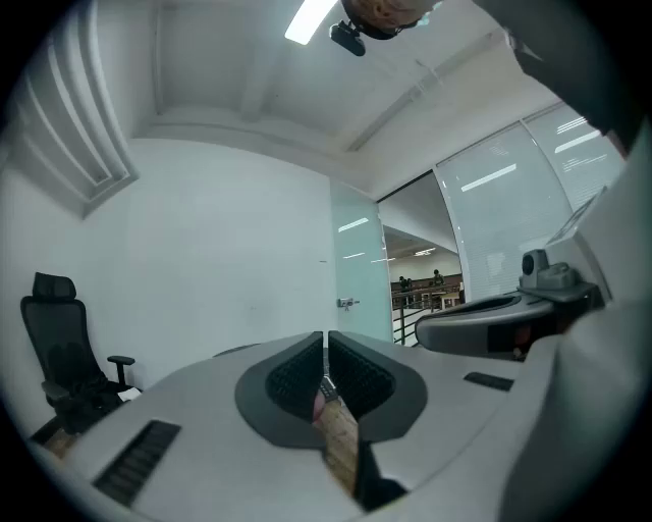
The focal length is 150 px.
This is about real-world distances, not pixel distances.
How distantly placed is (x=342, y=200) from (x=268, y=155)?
3.279 feet

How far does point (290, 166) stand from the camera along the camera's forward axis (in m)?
1.535

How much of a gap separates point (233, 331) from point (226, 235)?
0.751 metres

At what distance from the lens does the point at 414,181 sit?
5.403 ft

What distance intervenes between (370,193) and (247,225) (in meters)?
1.791

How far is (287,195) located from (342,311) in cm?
127.7

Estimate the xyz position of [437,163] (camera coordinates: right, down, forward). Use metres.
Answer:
(1.260, -1.069, 1.340)

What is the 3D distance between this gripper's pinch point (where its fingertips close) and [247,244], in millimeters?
1262

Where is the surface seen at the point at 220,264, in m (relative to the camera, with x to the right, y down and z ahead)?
(-0.798, 0.045, 1.042)

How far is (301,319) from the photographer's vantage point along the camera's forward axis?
1.284m

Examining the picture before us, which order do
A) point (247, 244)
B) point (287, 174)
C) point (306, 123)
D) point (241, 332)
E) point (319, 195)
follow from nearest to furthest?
point (241, 332) → point (247, 244) → point (287, 174) → point (319, 195) → point (306, 123)

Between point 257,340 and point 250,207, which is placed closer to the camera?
point 257,340

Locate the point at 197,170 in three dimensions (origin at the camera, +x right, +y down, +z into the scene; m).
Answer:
(-1.119, -0.769, 1.003)

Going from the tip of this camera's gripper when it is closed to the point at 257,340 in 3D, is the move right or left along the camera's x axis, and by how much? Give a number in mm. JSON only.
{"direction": "left", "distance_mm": 537}

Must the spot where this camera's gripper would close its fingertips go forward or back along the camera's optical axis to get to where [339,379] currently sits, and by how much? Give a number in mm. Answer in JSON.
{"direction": "back", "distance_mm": 21}

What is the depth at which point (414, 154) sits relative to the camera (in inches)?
64.48

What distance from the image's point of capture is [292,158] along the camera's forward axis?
1.693 m

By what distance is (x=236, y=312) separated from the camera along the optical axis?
103.6cm

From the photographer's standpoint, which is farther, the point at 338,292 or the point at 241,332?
the point at 338,292

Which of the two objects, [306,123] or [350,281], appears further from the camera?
[306,123]

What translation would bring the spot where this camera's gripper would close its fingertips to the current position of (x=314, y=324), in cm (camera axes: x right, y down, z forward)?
(-10.8, 54.7, 122.1)

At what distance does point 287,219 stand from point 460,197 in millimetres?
1745

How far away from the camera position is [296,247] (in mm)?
1416

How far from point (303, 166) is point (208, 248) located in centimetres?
133.4

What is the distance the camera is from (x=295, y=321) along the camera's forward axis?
1255mm

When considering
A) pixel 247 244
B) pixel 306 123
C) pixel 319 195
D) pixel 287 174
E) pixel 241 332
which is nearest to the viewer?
pixel 241 332

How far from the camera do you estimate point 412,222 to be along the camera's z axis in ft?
10.001
